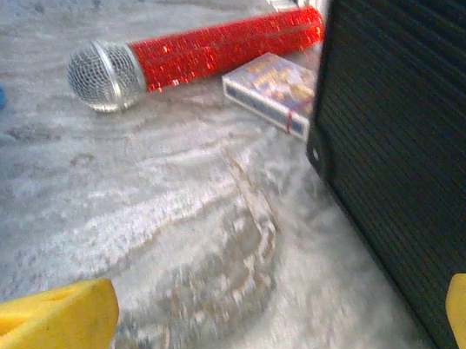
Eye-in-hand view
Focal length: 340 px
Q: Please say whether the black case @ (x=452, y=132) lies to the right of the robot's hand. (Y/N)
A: Y
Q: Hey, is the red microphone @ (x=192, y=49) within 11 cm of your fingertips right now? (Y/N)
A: N
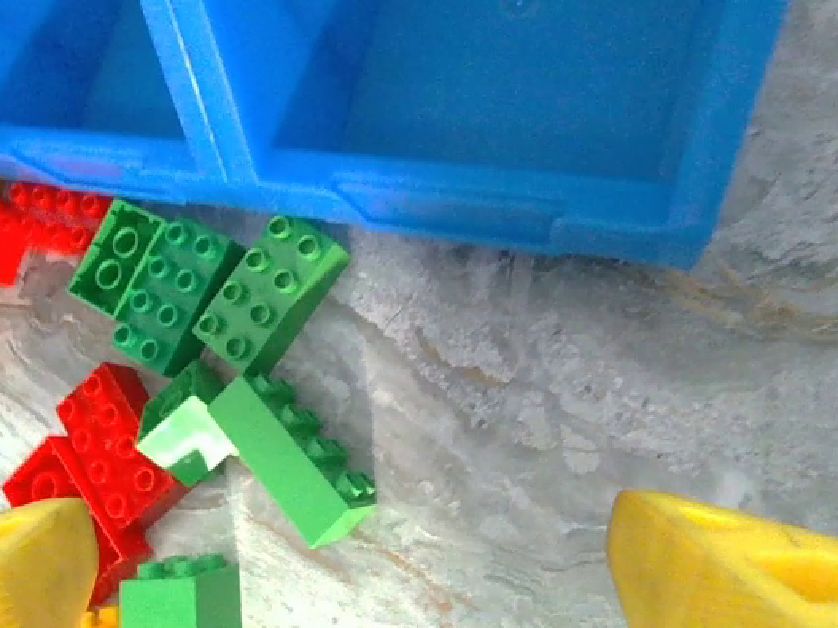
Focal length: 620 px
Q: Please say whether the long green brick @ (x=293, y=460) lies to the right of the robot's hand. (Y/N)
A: N
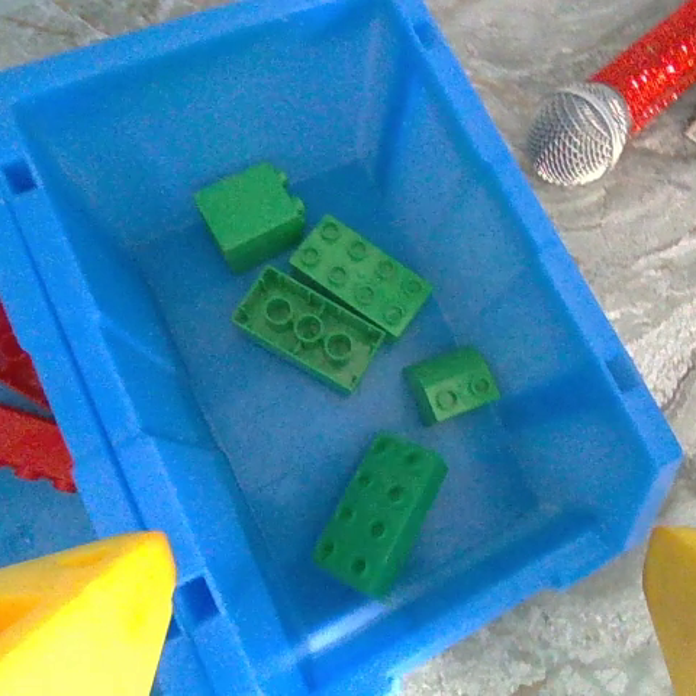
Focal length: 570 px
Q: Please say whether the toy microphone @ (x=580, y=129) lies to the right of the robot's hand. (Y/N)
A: Y
